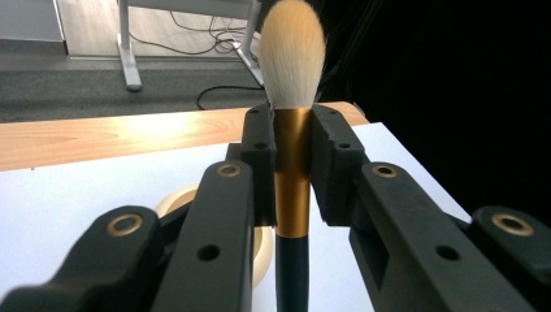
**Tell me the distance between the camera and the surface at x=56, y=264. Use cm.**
Approx. 25 cm.

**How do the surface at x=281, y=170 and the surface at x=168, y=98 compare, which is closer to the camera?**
The surface at x=281, y=170.

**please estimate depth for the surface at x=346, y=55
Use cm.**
Approx. 144 cm.

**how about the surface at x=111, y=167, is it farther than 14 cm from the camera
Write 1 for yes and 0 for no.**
1

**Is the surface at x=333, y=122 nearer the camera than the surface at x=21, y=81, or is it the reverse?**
The surface at x=333, y=122.

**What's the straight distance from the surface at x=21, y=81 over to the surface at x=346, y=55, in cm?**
Approx. 149 cm.

